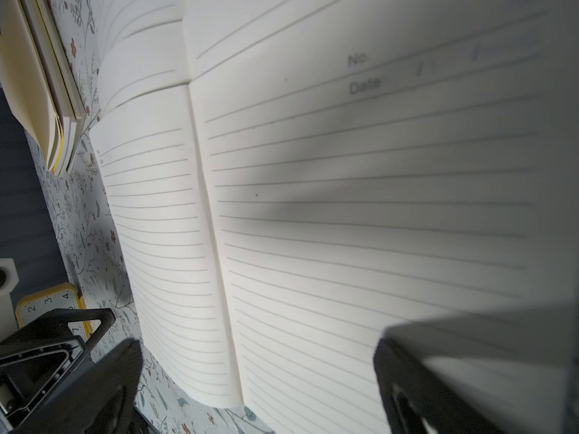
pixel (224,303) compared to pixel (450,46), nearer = Pixel (450,46).
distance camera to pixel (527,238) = 3 inches.
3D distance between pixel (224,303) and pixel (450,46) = 6 inches.
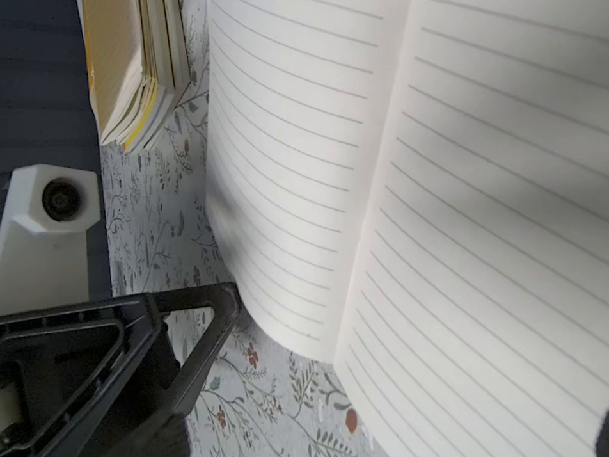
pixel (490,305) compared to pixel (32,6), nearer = Pixel (490,305).
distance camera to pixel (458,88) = 4 inches.
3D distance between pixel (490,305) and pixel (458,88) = 2 inches.
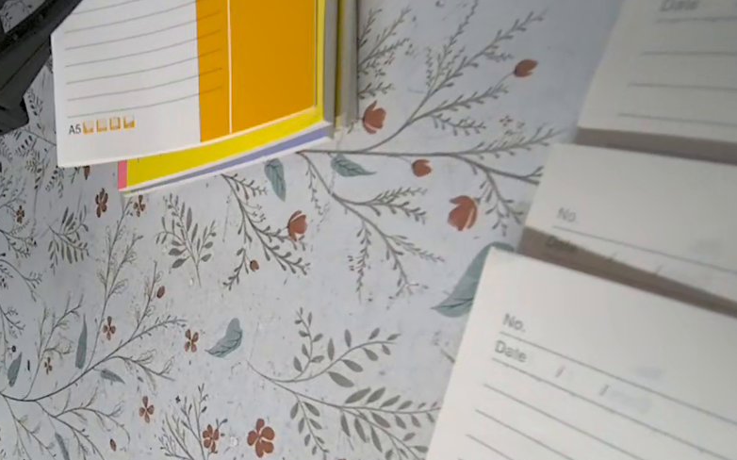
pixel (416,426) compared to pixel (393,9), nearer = Pixel (416,426).
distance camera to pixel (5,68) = 11 inches.
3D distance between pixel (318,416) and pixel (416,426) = 2 inches.
